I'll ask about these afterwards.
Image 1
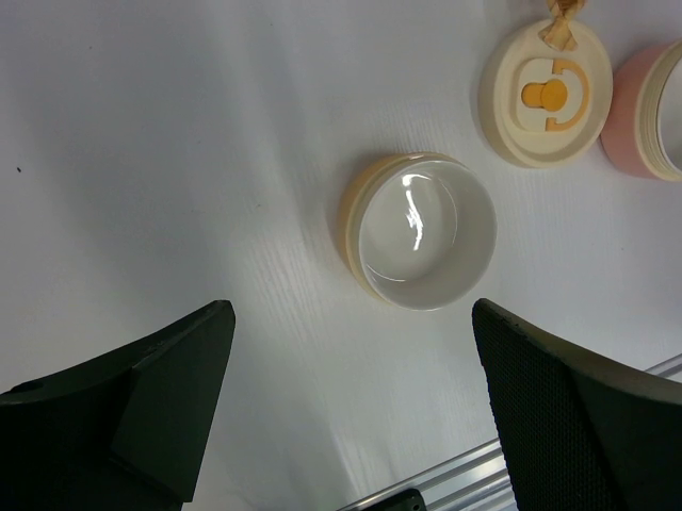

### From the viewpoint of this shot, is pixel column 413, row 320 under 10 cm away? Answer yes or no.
no

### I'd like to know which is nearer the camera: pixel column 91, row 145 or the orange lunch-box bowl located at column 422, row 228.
pixel column 91, row 145

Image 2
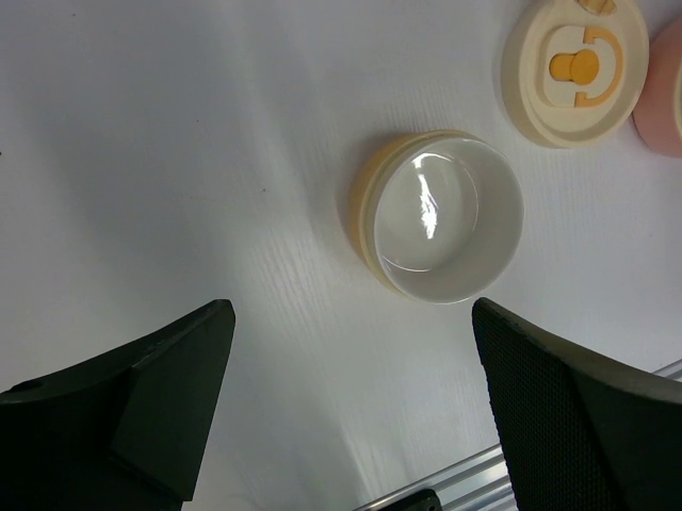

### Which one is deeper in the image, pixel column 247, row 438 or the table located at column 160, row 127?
pixel column 247, row 438

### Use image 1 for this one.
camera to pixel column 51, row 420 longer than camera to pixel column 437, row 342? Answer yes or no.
no

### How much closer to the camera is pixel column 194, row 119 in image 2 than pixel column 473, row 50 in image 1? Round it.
6 cm

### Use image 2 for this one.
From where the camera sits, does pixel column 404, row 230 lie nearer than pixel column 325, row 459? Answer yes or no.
yes

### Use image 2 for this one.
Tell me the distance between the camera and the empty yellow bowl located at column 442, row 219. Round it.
31 cm

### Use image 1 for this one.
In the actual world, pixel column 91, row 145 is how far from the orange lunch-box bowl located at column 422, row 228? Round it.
24 cm

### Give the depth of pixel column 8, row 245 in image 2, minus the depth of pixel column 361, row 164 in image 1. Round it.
-7 cm

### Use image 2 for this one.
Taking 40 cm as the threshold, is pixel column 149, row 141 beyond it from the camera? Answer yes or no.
no

